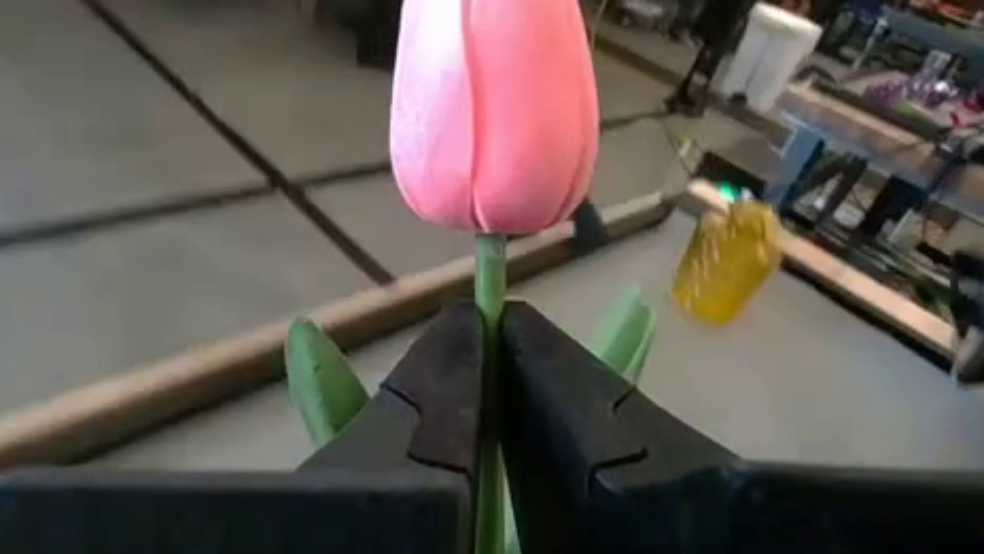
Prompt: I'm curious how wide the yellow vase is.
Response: approx. 6.5cm

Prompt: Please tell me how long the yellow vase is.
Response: approx. 10.9cm

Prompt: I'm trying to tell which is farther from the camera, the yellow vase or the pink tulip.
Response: the yellow vase

